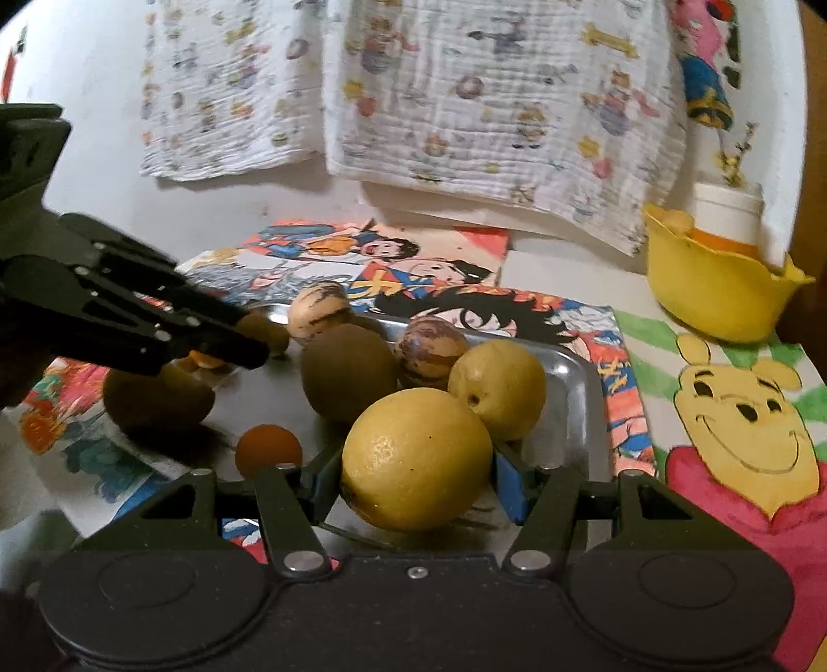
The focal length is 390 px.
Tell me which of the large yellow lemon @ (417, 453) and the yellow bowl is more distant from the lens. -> the yellow bowl
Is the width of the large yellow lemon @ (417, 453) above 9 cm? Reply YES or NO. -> NO
